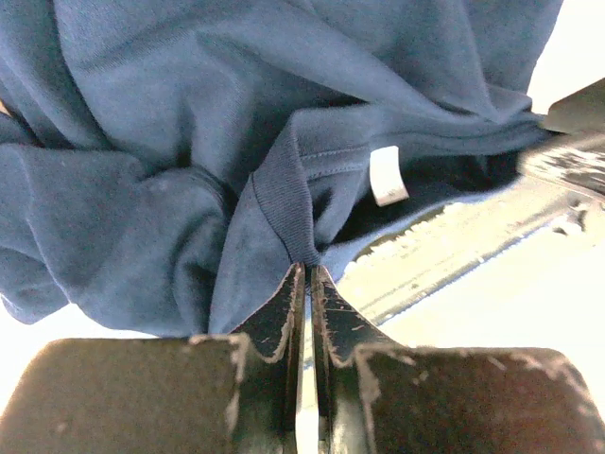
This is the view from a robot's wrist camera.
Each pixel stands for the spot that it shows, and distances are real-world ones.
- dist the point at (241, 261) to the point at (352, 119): 8 centimeters.
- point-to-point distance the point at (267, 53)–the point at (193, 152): 6 centimeters.
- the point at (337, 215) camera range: 16 centimeters.
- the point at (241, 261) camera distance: 16 centimeters.
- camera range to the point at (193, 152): 17 centimeters.
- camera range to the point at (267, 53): 14 centimeters.
